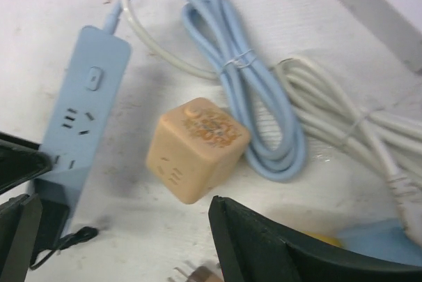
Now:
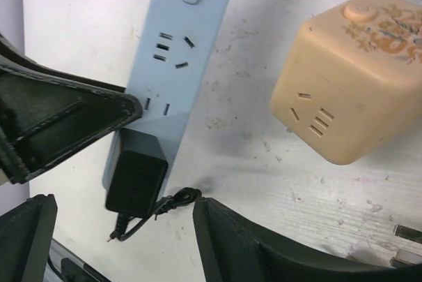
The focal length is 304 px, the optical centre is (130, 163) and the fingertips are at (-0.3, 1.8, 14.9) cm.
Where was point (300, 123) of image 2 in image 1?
[164, 176]
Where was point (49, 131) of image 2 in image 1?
out of view
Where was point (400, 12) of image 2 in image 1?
[213, 113]
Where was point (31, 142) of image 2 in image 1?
out of view
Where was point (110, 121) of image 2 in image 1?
[25, 173]
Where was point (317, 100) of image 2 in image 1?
[171, 163]
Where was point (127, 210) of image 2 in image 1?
[38, 243]
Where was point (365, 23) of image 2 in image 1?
[195, 119]
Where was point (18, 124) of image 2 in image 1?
out of view
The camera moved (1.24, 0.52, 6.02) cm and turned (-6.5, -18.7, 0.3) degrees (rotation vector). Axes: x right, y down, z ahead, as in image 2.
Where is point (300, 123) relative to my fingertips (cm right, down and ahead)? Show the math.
In image 1: (164, 176)
Lens distortion: small, but the shift is too small to rely on once the turn is undone
Estimated depth ~ 16.3 cm
Right of the camera ~ 9.3 cm
Down from the camera ~ -2.2 cm
From the fingertips = (right, down, depth) - fingertips = (9.3, -2.2, 16.3) - (-0.3, 1.8, 14.9) = (9.6, -4.0, 1.4) cm
Is that point where the fingertips would close? no
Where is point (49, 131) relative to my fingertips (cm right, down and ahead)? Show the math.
In image 1: out of view, so can't triangulate
Estimated depth ~ 18.5 cm
Right of the camera = (x - centre x) * depth / focal length = (49 - 130) * 18.5 / 304 = -4.9 cm
Down from the camera = (y - centre y) * depth / focal length = (131 - 163) * 18.5 / 304 = -1.9 cm
From the fingertips = (right, down, depth) - fingertips = (-4.9, -1.9, 18.5) - (-0.3, 1.8, 14.9) = (-4.6, -3.7, 3.6) cm
Is that point where the fingertips would close? no
